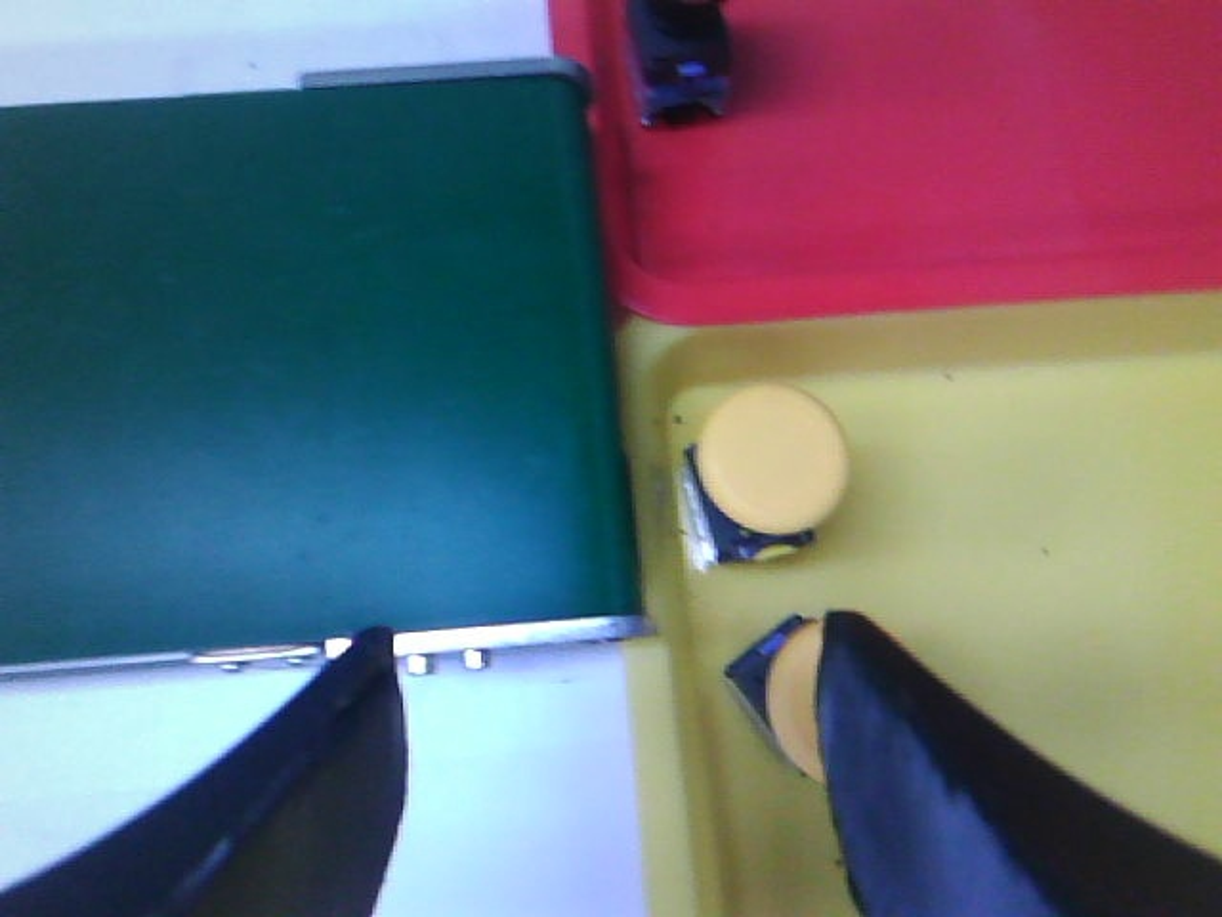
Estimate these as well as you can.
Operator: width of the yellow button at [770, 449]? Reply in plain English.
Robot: About 3.7 centimeters, judging by the image.
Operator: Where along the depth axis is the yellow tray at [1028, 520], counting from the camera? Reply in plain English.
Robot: The yellow tray at [1028, 520] sits about 30.5 centimeters away.
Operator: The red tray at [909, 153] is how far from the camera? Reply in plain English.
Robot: Approximately 33.8 centimeters.
